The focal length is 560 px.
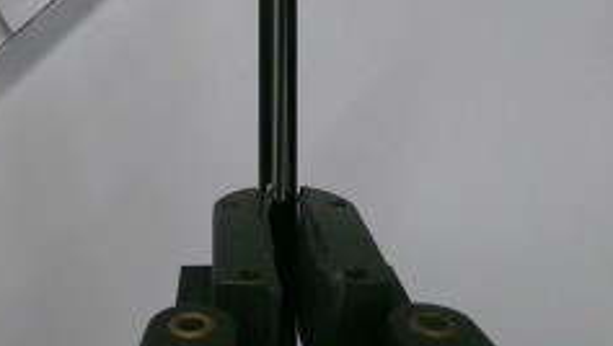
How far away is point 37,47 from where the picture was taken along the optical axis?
0.707ft

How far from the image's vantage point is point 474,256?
192 mm

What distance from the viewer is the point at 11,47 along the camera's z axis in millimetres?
215

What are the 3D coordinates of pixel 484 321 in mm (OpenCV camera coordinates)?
(55, 47, 183)

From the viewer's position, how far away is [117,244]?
0.597 ft

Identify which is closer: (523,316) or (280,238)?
(280,238)

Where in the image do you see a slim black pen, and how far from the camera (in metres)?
(275,50), 0.090 metres

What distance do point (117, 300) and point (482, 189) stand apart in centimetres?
12.9

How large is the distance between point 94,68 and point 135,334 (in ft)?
0.350

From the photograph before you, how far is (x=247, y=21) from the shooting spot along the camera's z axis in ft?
0.751

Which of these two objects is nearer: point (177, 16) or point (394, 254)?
point (394, 254)

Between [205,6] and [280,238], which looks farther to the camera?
[205,6]

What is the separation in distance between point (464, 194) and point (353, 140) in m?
0.042

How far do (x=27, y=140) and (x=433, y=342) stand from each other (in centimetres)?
17.7

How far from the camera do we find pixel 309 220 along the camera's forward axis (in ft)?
0.311

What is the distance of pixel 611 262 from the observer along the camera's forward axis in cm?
19.6

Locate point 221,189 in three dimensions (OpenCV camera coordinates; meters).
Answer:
(-0.030, 0.006, 0.195)

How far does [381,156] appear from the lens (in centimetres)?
20.6
